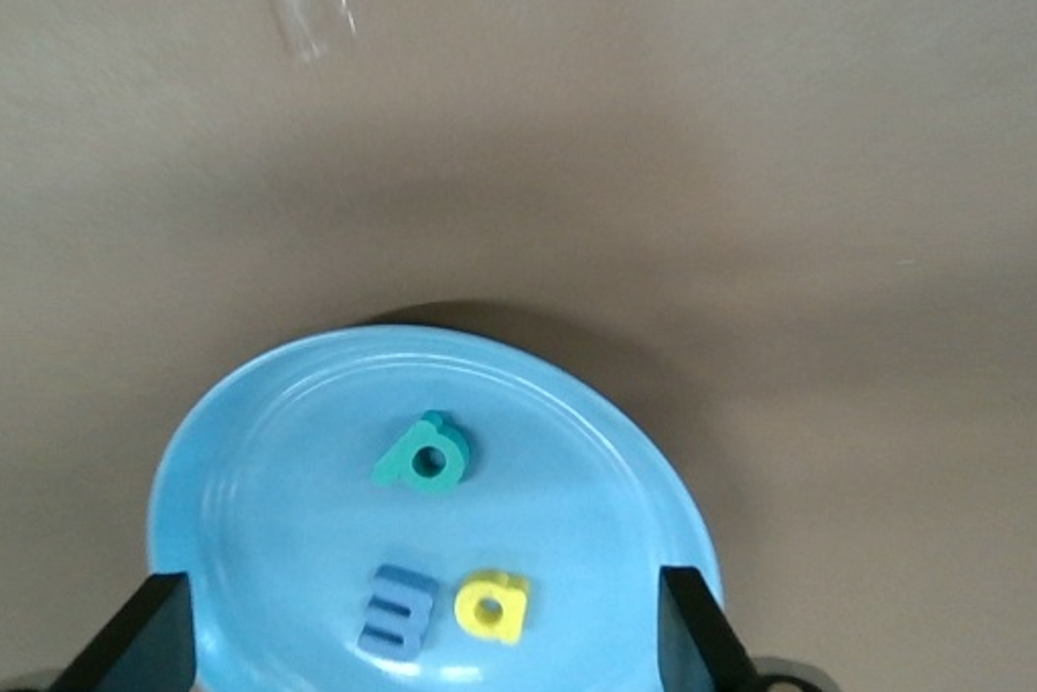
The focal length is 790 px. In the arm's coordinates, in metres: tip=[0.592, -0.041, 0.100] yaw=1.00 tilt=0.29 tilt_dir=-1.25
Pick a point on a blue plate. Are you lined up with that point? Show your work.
Blue plate: pixel (232, 463)
Going straight down, the gripper lands at: (500, 392)
Gap right in the image ≈ -0.095 m
Gap up in the image ≈ -0.033 m
Image right, in the arm's axes = (cos(yaw), sin(yaw)) = (cos(1.00), sin(1.00)) = (0.540, 0.841)
Image up, in the arm's axes = (-sin(yaw), cos(yaw)) = (-0.841, 0.540)
Move = gap right · image right + gap up · image up = -0.095 · (0.540, 0.841) + (-0.033) · (-0.841, 0.540) = (-0.024, -0.098) m
New position = tip + move = (0.592, -0.041) + (-0.024, -0.098) = (0.568, -0.139) m
Distance to move = √((-0.024)² + (-0.098)²) = 0.101 m
Lined up (within 0.02 m)? 0.101 ≥ 0.02, so no
